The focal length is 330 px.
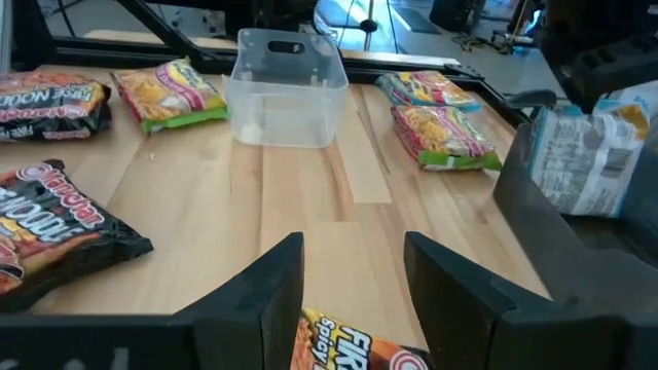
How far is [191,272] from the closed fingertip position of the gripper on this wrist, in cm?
19.3

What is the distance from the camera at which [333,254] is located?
0.945 ft

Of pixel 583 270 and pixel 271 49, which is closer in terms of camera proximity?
pixel 583 270

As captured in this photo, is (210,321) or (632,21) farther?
(632,21)

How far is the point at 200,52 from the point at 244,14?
35.3cm

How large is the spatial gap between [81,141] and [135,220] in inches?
5.92

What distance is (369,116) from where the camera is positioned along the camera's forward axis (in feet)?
1.62

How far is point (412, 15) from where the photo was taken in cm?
454.6

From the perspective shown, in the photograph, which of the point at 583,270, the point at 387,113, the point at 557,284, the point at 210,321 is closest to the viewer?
the point at 210,321

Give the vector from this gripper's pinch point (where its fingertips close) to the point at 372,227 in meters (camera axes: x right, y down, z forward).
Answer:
(0.034, 0.020, 0.210)

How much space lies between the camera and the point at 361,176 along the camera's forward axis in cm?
37.9

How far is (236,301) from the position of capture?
0.202 ft

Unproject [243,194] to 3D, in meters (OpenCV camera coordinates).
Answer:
(-0.083, 0.007, 0.333)

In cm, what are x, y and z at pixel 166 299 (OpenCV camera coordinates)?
(-11.5, 8.0, 23.8)

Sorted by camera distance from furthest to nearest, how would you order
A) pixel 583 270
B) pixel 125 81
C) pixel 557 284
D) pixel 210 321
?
pixel 125 81 > pixel 557 284 > pixel 583 270 > pixel 210 321

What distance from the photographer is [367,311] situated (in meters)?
0.25

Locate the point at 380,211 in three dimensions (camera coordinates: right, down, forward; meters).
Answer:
(0.055, 0.024, 0.339)

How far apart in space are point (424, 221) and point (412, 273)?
24.7 cm

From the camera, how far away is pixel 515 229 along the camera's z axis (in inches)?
13.19

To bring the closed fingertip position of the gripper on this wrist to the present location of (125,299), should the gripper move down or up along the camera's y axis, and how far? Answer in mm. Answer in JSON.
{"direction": "down", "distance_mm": 61}

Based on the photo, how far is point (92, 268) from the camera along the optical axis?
242mm

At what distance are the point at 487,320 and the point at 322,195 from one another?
28.7 centimetres

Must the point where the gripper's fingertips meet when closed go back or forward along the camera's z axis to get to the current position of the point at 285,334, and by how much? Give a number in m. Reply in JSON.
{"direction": "back", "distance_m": 0.031}

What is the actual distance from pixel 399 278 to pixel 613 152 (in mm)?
249

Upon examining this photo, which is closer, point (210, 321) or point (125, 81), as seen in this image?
point (210, 321)

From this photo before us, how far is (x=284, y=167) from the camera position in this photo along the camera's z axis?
0.38 metres

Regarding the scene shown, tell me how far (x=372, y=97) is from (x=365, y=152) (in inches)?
6.76
